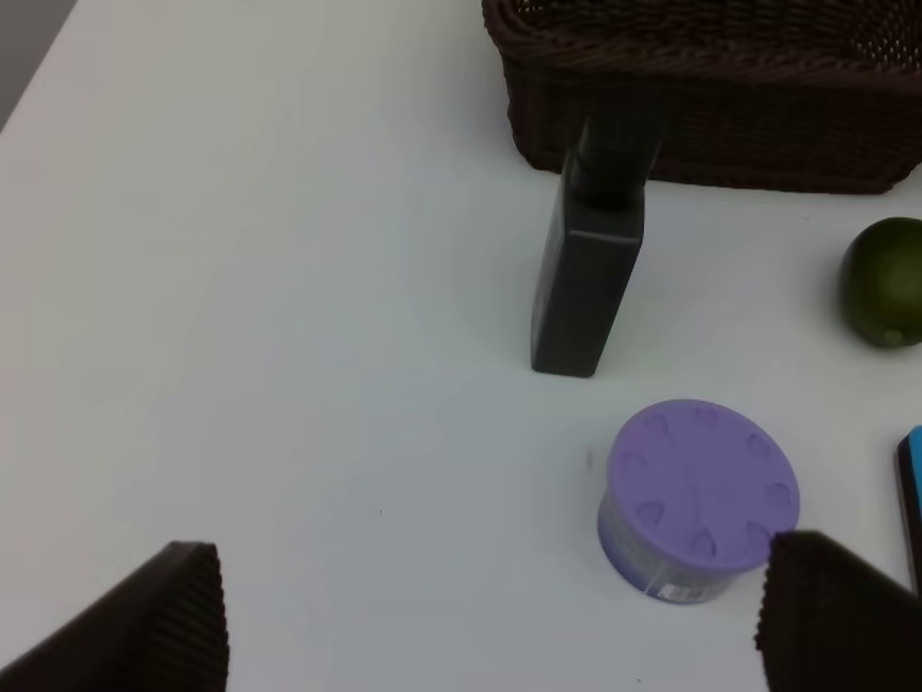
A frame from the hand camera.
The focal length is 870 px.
the purple-lidded tub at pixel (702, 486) forward distance from tips along the approach axis: 0.20 m
axial distance tip to the dark basket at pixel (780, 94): 0.37 m
lateral correction for the purple-lidded tub: right
